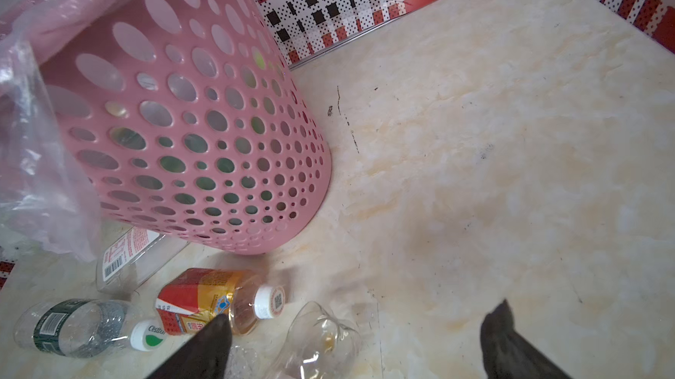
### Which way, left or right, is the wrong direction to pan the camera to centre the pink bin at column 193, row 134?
right

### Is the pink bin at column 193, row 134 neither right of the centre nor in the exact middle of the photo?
yes

